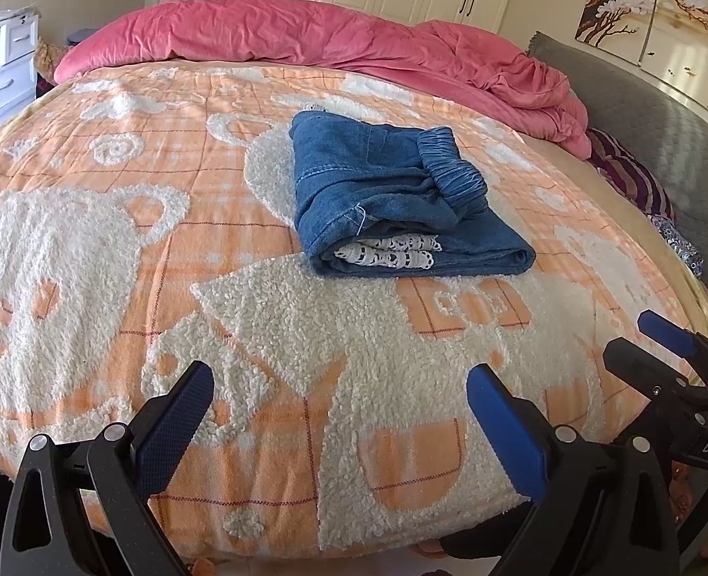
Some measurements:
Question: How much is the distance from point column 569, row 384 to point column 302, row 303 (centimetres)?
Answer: 19.4 centimetres

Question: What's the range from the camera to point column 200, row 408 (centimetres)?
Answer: 9.4 centimetres

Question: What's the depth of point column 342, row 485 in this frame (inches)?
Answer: 4.9 inches

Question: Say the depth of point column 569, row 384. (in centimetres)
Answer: 18.1 centimetres

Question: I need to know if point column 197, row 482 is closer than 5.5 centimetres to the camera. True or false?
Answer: False

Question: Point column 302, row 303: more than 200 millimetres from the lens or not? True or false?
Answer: False

